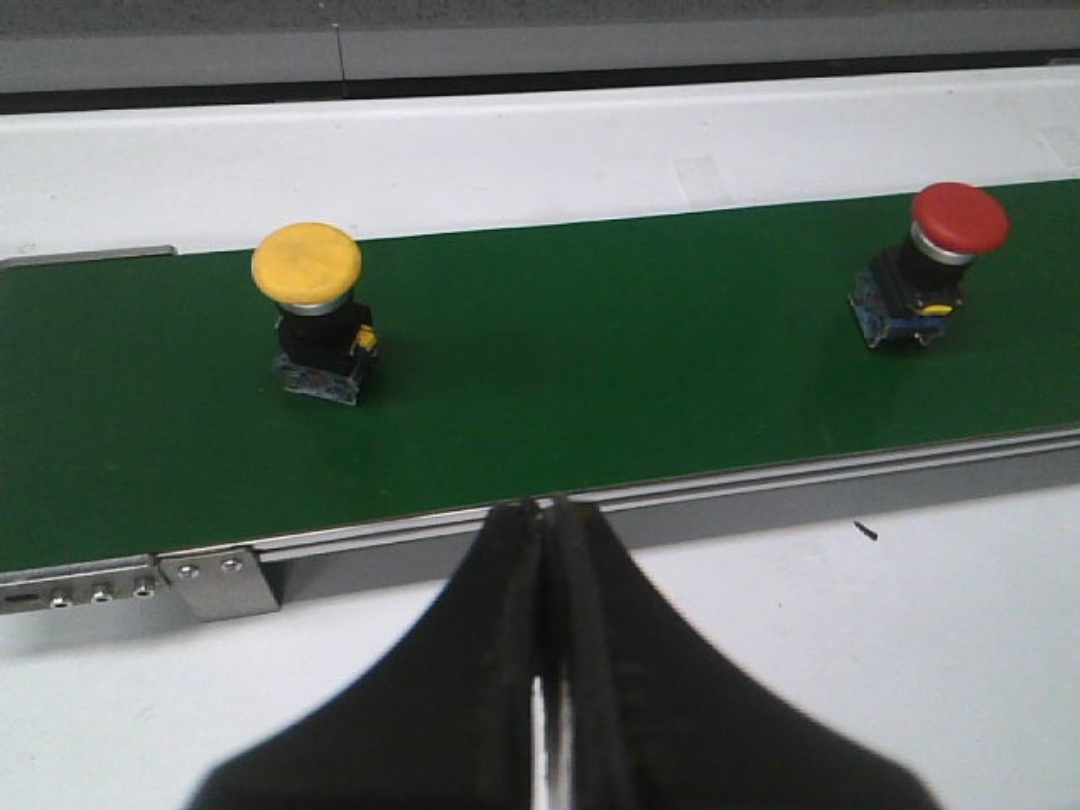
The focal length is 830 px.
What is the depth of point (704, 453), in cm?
34.8
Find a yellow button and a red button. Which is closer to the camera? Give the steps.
Yellow button: pixel (306, 262), depth ~ 29.5 cm
Red button: pixel (957, 215), depth ~ 33.3 cm
Depths: 29.5 < 33.3
Closer to the camera: yellow button
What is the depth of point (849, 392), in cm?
37.1
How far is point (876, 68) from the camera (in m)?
0.625
